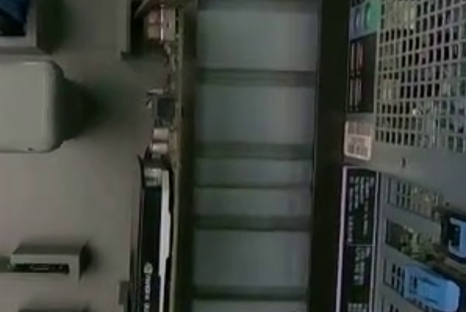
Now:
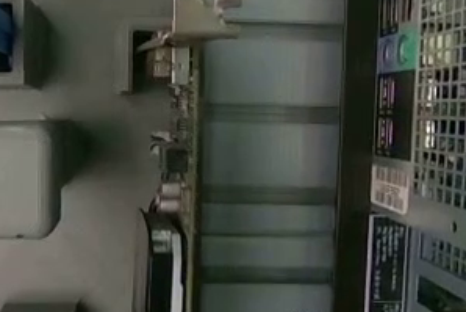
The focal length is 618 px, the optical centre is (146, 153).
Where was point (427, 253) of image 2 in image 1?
[393, 198]
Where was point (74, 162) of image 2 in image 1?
[79, 118]
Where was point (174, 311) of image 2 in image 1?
[163, 235]
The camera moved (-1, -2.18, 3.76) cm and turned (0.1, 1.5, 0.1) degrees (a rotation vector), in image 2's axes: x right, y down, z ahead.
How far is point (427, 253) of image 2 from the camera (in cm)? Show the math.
In image 1: (393, 198)
Lens distortion: small
Corrected for the turn = (393, 198) rotated by (-0.1, -1.5, -0.1) degrees = (375, 198)
Disparity in y = 198 - 253 = -55 px
Pixels from centre = 198 - 153 = 45 px
Depth = (focal length · move down - pixels from centre · move ahead) / disparity = (618 · (-2.18) - 45 · 3.76) / (-55) = (-1347.24 - 169.2) / (-55) = -1516.44 / (-55) = 27.6 cm
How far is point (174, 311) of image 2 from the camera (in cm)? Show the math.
In image 1: (163, 235)
Lens distortion: small
Corrected for the turn = (163, 235) rotated by (-0.1, -1.5, -0.1) degrees = (147, 236)
Disparity in y = 236 - 311 = -75 px
Pixels from centre = 236 - 153 = 83 px
Depth = (focal length · move down - pixels from centre · move ahead) / disparity = (618 · (-2.18) - 83 · 3.76) / (-75) = (-1347.24 - 312.08) / (-75) = -1659.32 / (-75) = 22.1 cm
